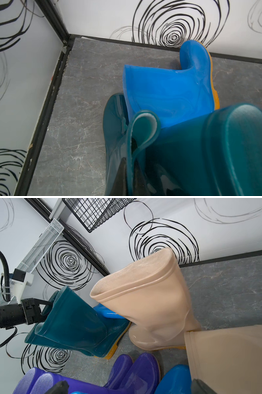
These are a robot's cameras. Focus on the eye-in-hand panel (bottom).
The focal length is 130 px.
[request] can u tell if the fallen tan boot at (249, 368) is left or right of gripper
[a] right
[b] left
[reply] a
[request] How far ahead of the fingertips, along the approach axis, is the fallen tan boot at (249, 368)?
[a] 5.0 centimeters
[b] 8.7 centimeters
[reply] b
